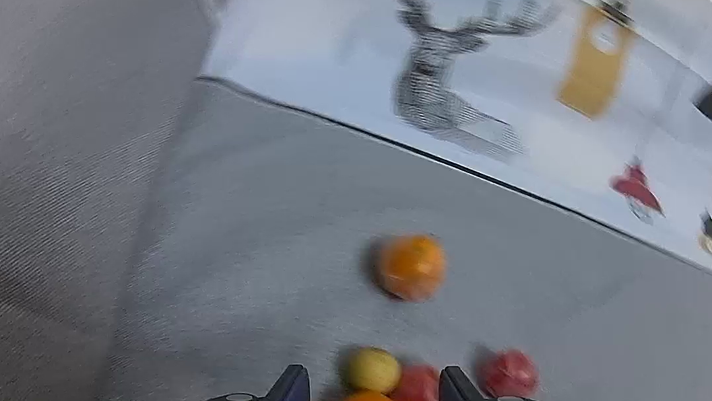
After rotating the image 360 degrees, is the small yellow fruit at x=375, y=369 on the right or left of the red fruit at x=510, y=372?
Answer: left
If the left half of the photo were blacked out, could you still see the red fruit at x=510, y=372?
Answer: yes
